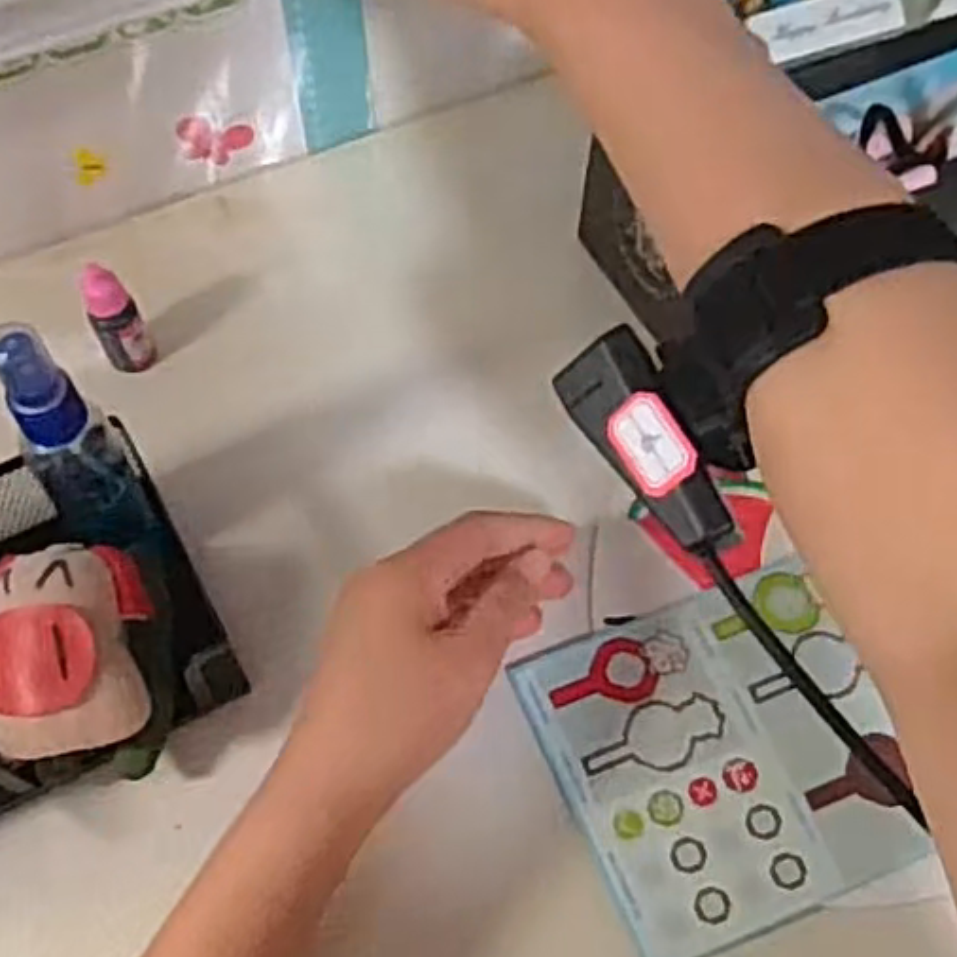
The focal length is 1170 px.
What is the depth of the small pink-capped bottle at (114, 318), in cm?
48.3
